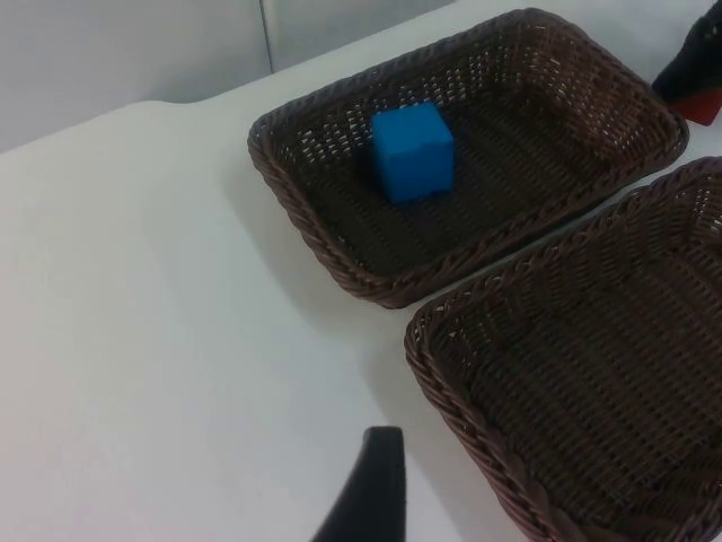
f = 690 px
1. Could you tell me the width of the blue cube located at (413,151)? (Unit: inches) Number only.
2.4
